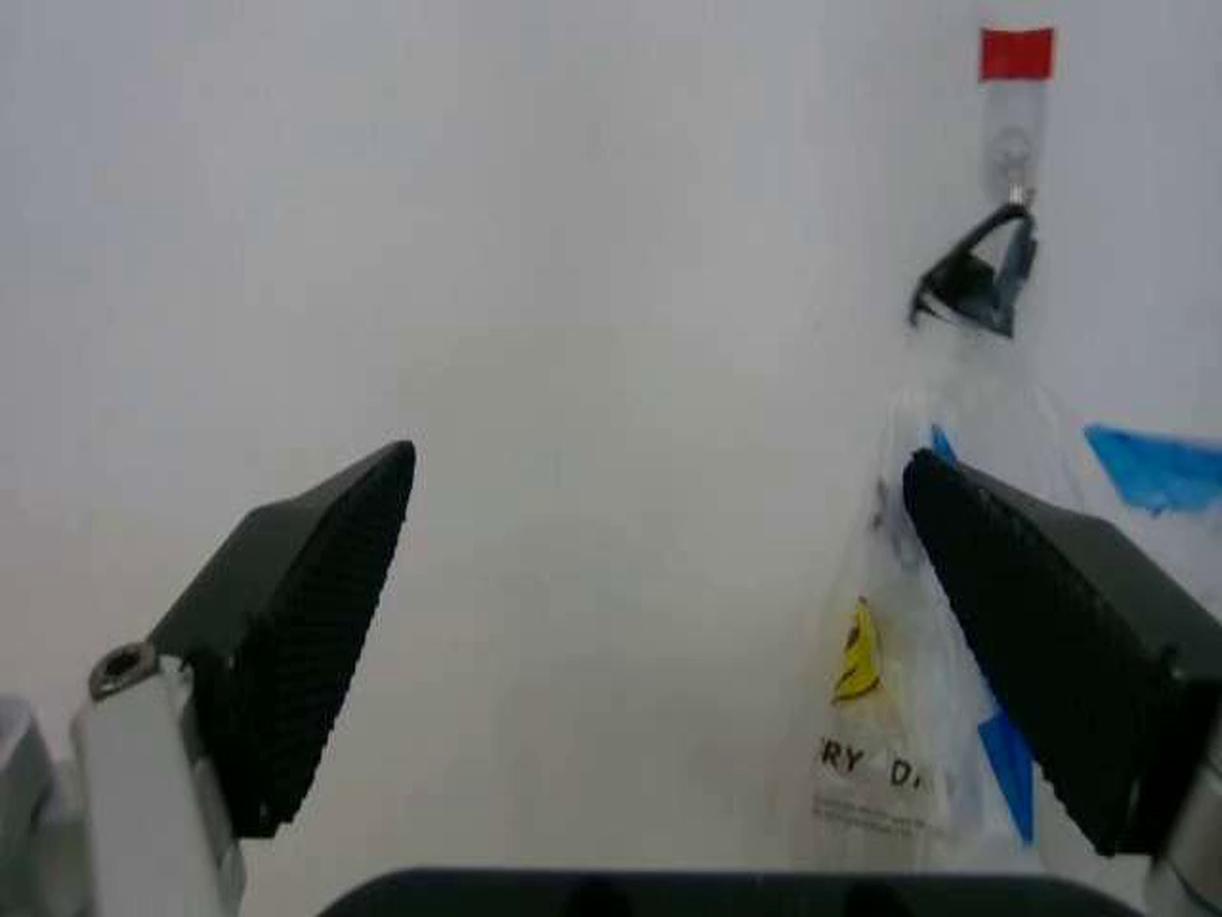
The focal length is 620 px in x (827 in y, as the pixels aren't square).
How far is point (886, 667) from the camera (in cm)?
45.7
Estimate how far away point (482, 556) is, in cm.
43.6
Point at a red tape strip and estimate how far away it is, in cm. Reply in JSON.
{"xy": [1012, 56], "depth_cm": 41.6}
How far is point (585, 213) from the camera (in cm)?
41.5
